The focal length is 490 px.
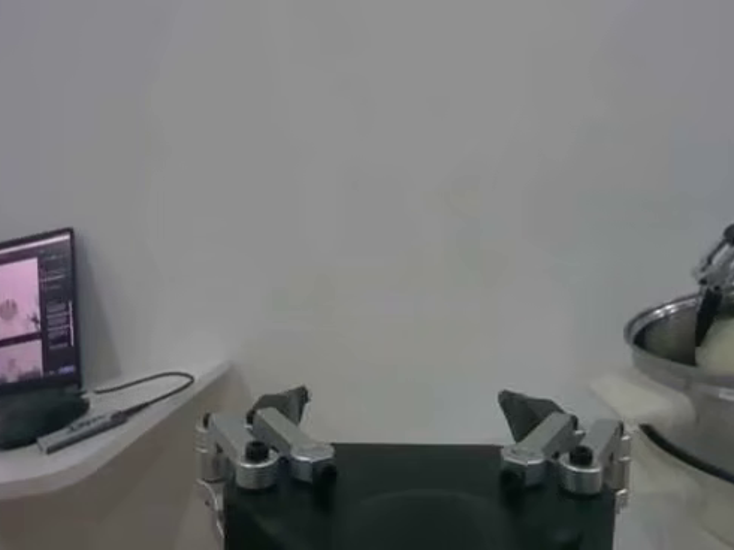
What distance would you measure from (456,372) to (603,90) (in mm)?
448

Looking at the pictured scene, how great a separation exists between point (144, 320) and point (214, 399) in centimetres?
17.3

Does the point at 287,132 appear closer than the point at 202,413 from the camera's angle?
Yes

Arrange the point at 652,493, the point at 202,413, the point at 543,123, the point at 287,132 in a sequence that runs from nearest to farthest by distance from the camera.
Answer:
the point at 652,493, the point at 543,123, the point at 287,132, the point at 202,413

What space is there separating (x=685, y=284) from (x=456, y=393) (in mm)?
358

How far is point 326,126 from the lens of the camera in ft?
2.408

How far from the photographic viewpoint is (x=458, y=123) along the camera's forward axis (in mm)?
699

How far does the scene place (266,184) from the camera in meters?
0.759

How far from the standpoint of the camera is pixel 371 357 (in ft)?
2.479

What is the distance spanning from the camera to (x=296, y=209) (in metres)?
0.754

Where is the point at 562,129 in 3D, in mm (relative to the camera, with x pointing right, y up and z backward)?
(273, 202, -672)

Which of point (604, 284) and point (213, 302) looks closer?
point (604, 284)

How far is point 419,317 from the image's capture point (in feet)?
2.418

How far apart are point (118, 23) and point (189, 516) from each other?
0.809 meters

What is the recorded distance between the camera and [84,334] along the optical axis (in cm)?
83.2

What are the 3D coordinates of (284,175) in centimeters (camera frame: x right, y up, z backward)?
(-12.4, 15.0, -75.3)

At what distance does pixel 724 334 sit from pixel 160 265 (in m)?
0.759

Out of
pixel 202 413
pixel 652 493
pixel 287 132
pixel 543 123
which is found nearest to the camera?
pixel 652 493

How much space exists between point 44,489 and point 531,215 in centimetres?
63.8

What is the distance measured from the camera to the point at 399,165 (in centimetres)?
72.0

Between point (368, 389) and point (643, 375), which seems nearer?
point (643, 375)

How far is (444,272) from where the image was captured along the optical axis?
2.374 feet

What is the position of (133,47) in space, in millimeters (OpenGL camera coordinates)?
(-363, 355, -776)
